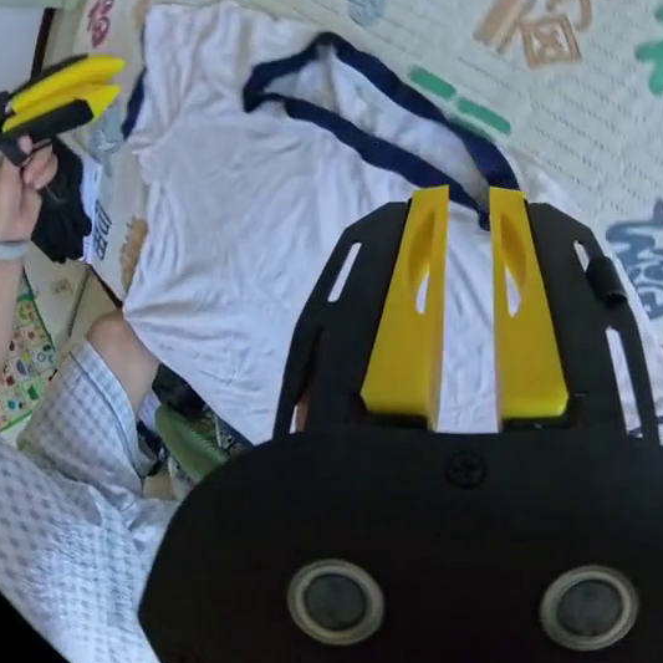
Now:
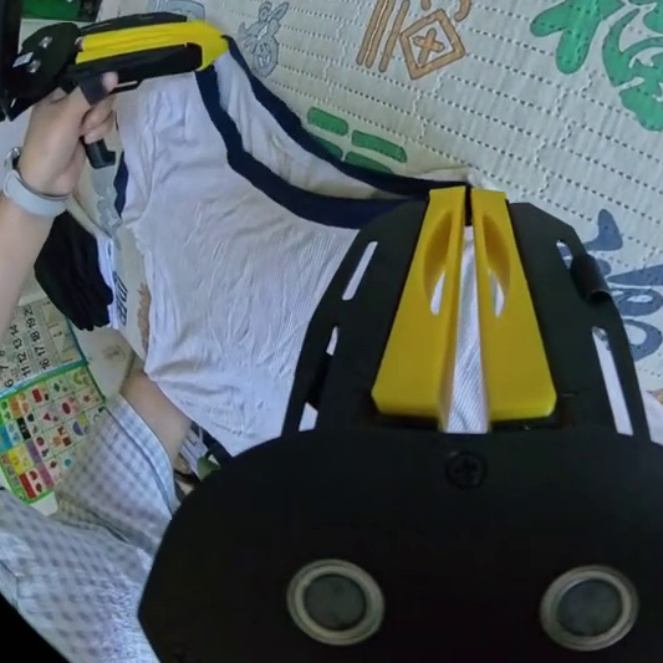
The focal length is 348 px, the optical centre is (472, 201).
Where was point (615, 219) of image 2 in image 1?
out of view
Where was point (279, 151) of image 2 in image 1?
[365, 102]
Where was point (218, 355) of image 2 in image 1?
[231, 297]
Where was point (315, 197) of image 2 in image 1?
[401, 151]
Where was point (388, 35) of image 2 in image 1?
[510, 22]
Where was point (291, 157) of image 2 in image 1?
[380, 110]
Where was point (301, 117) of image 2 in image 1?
[401, 74]
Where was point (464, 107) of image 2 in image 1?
[571, 100]
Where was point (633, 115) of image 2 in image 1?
out of view
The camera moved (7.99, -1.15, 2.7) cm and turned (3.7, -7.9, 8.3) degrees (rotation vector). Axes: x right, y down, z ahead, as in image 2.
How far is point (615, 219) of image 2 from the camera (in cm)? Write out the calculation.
Match in image 1: out of view, so can't triangulate
Estimated depth ≈ 15.0 cm
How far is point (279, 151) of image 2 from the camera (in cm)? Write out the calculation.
Match in image 1: (365, 102)
Lens distortion: too large to triangulate
Estimated depth ≈ 20.4 cm
